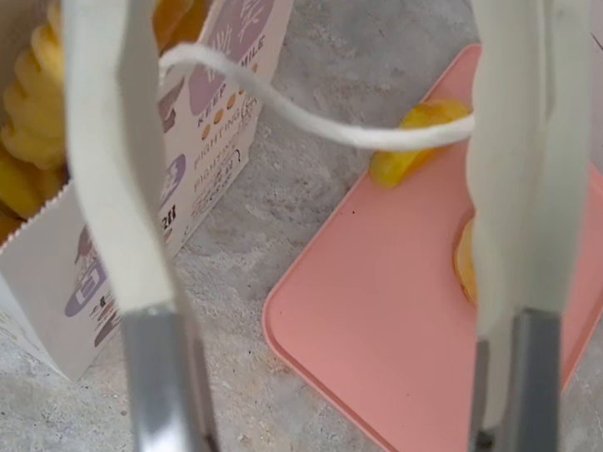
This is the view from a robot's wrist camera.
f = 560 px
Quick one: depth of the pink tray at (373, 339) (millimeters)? 462 millimeters
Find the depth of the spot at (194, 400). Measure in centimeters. 6.3 centimeters
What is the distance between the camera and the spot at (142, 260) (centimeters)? 6.9 centimeters
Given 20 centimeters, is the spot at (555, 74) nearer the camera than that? yes
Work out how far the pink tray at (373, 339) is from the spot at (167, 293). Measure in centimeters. 41.0 centimeters
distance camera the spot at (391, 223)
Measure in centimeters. 50.3 centimeters
